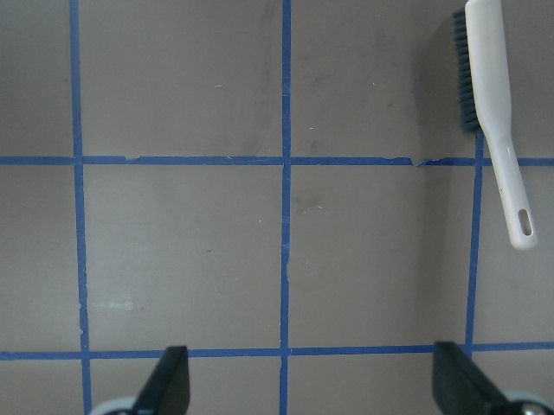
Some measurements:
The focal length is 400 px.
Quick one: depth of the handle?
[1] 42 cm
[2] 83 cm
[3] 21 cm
1
